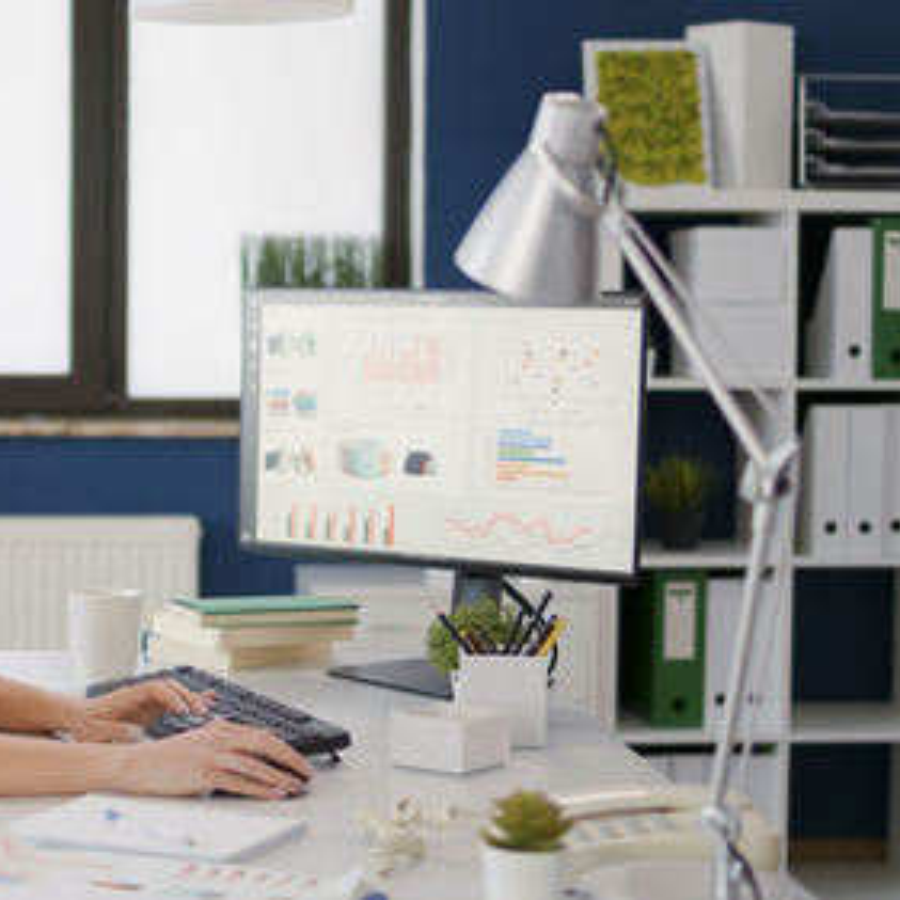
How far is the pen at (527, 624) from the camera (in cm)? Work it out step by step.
Opposite edges: (516, 589), (516, 655)
Real span across the view: about 7.1 cm
Span in the image = 655 - 589 = 66 px
Focal length: about 1750 px
Depth = focal length * real span / span in the image = 1750 * 7.1 / 66 = 188.3 cm
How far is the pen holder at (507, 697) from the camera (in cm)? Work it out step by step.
Opposite edges: (452, 700), (548, 700)
Real span across the view: about 9.8 cm
Span in the image = 548 - 452 = 96 px
Depth = focal length * real span / span in the image = 1750 * 9.8 / 96 = 178.6 cm
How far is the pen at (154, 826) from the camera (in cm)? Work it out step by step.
Opposite edges: (102, 817), (192, 837)
Real span across the view: about 7.3 cm
Span in the image = sqrt((192 - 102)^2 + (837 - 817)^2) = 92 px
Depth = focal length * real span / span in the image = 1750 * 7.3 / 92 = 138.9 cm
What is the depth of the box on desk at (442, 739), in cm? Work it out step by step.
Opposite edges: (389, 738), (512, 738)
Real span across the view: about 11.8 cm
Span in the image = 512 - 389 = 123 px
Depth = focal length * real span / span in the image = 1750 * 11.8 / 123 = 167.9 cm
